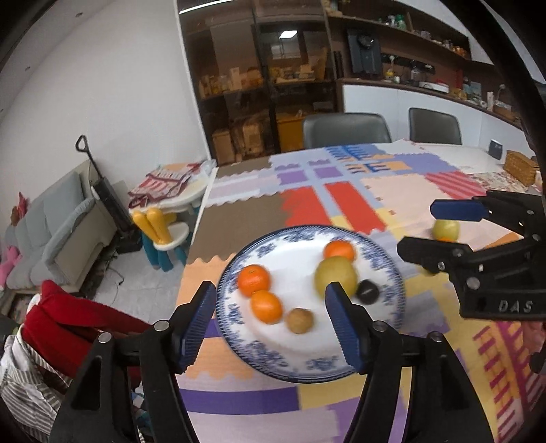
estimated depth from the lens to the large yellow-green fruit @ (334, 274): 19.4 cm
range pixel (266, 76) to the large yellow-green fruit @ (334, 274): 118.1 cm
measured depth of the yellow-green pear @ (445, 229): 22.4 cm
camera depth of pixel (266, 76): 94.0 cm
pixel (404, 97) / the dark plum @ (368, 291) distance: 138.8 cm
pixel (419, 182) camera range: 39.5 cm
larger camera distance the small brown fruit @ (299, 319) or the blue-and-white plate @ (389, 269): the blue-and-white plate
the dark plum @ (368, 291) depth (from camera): 19.5 cm
